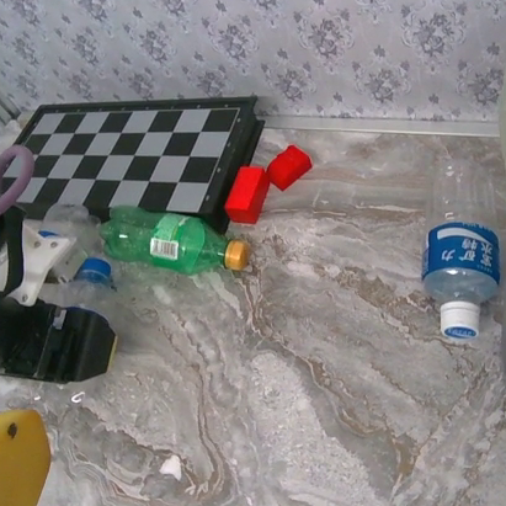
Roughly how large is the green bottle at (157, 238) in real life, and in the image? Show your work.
Physical size: about 16.2 cm
Opposite edges: (102, 227), (246, 257)
Size in pixels = sqrt((246 - 102)^2 + (257 - 227)^2) = 147 px
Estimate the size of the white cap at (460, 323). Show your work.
Physical size: about 3.1 cm
Opposite edges: (460, 301), (460, 339)
Size in pixels = 339 - 301 = 38 px
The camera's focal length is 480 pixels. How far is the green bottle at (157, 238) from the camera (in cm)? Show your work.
Distance from the camera = focal length * physical size / size in pixels = 480 * 16.2 / 147 = 52.9 cm
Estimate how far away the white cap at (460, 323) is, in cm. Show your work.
Distance from the camera = focal length * physical size / size in pixels = 480 * 3.1 / 38 = 39.2 cm
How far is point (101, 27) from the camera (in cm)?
62.3
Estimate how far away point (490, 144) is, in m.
0.521
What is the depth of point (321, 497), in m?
0.377
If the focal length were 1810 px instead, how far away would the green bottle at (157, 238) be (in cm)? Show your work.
Distance from the camera = focal length * physical size / size in pixels = 1810 * 16.2 / 147 = 199.5 cm
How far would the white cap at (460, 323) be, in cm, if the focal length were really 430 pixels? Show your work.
Distance from the camera = focal length * physical size / size in pixels = 430 * 3.1 / 38 = 35.1 cm
